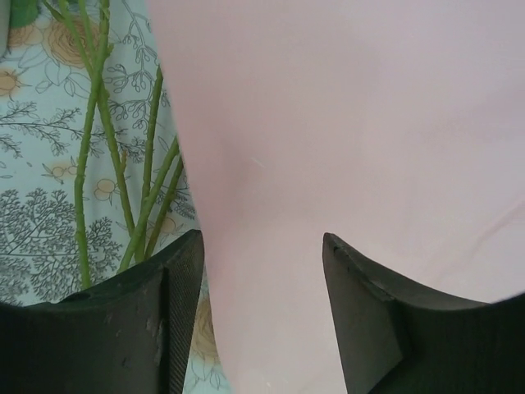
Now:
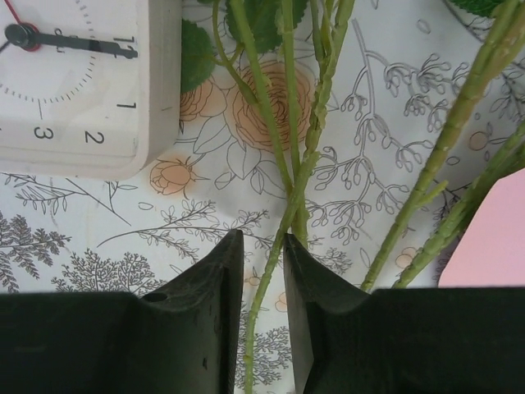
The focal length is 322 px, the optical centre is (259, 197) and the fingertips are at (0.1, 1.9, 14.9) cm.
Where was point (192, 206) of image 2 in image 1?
[16, 106]
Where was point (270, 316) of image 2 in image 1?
[91, 206]
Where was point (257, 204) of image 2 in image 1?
[70, 104]
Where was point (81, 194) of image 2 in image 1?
out of view
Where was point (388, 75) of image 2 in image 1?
[148, 25]
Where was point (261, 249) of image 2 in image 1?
[77, 141]
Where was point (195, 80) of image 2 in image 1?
[21, 23]
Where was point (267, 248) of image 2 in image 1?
[81, 139]
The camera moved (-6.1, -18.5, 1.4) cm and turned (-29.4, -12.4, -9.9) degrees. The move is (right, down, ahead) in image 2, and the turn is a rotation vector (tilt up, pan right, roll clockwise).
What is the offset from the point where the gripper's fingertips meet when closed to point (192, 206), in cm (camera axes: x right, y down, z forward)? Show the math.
Same point in image 1: (16, 106)
Lens distortion: small
Corrected for the turn = (16, 106) rotated by (29.4, 12.4, 9.9) degrees = (85, -142)
Parallax in y = -142 − 206 = -348 px
Pixels from centre = -142 − 197 = -339 px
Depth = (focal length × move down − pixels from centre × move ahead) ÷ parallax = (322 × (-18.5) − (-339) × 1.4) ÷ (-348) = (-5957 − (-474.6)) ÷ (-348) = -5482.4 ÷ (-348) = 15.8 cm
Right of the camera = (x − centre x) × depth ÷ focal length = (192 − 259) × 15.8 ÷ 322 = -3.3 cm
Down from the camera = (y − centre y) × depth ÷ focal length = (206 − 197) × 15.8 ÷ 322 = 0.4 cm
Offset = (right, down, depth) − fingertips = (-3.3, 0.4, 15.8) − (0.1, 1.9, 14.9) = (-3.4, -1.5, 0.9) cm
Between the fingers? no
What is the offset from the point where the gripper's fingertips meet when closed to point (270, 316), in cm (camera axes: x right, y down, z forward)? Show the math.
Same point in image 1: (91, 206)
Lens distortion: small
Corrected for the turn = (91, 206) rotated by (29.4, 12.4, 9.9) degrees = (171, 8)
Parallax in y = 8 − 316 = -308 px
Pixels from centre = 8 − 197 = -189 px
Depth = (focal length × move down − pixels from centre × move ahead) ÷ parallax = (322 × (-18.5) − (-189) × 1.4) ÷ (-308) = (-5957 − (-264.6)) ÷ (-308) = -5692.4 ÷ (-308) = 18.5 cm
Right of the camera = (x − centre x) × depth ÷ focal length = (270 − 259) × 18.5 ÷ 322 = 0.6 cm
Down from the camera = (y − centre y) × depth ÷ focal length = (316 − 197) × 18.5 ÷ 322 = 6.8 cm
Offset = (right, down, depth) − fingertips = (0.6, 6.8, 18.5) − (0.1, 1.9, 14.9) = (0.5, 4.9, 3.6) cm
Between the fingers? no
